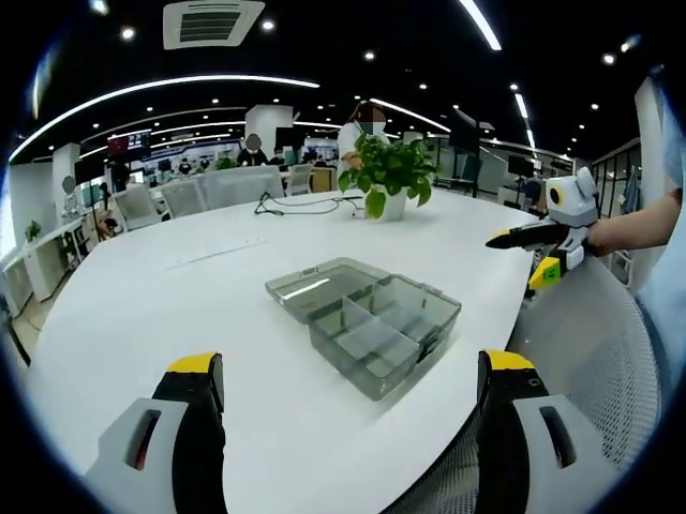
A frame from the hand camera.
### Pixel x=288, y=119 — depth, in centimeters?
Approx. 489.1 cm.

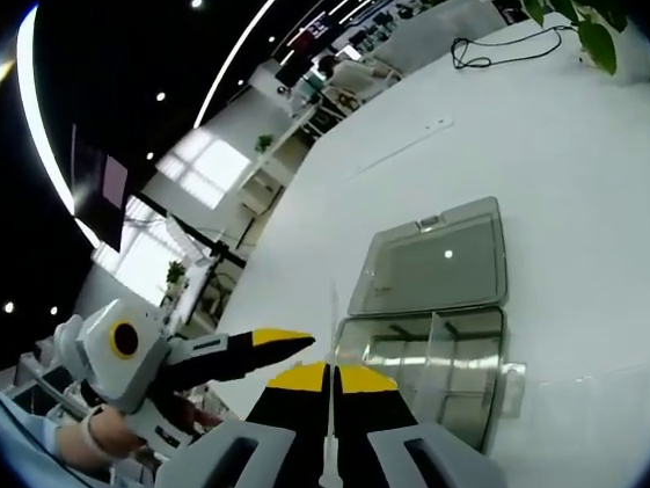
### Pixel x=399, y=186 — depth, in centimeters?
Approx. 39.0 cm.

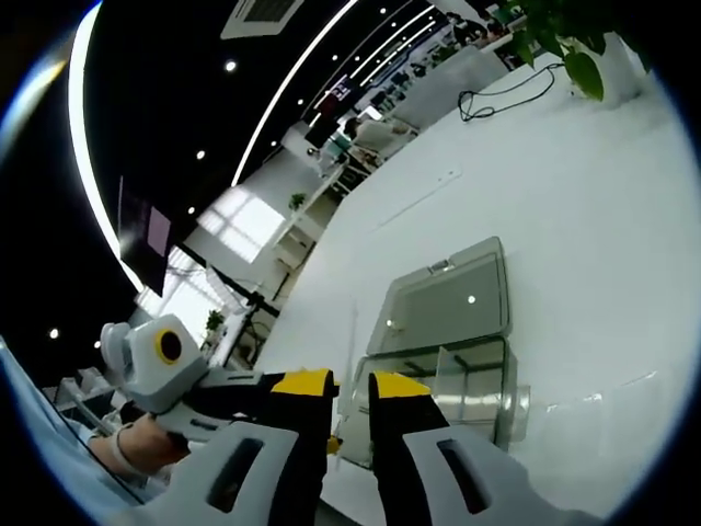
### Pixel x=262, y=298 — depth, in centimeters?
Approx. 100.0 cm.

